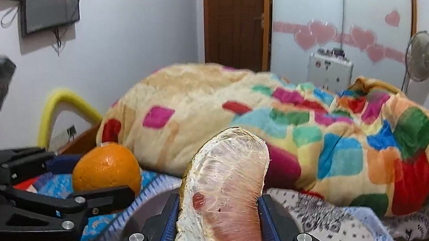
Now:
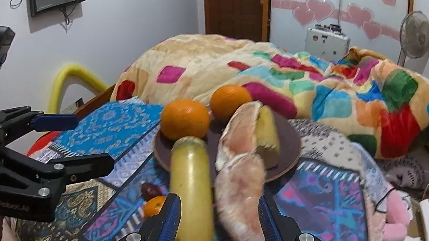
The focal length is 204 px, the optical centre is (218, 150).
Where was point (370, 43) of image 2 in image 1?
[374, 67]
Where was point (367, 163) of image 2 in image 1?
[377, 230]
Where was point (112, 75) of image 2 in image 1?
[106, 102]
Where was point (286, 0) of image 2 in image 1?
[288, 23]
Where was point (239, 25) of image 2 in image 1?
[239, 50]
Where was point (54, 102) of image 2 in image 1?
[44, 130]
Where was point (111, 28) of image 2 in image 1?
[106, 52]
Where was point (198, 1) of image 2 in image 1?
[197, 24]
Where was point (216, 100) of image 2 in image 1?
hidden
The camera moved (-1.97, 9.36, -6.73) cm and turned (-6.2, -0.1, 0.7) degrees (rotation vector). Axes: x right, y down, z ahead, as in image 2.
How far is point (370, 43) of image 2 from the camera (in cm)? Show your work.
In image 1: (374, 67)
Lens distortion: too large to triangulate
Estimated depth: about 133.7 cm
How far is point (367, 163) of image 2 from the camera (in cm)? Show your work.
In image 1: (377, 230)
Lens distortion: too large to triangulate
Estimated depth: about 36.9 cm
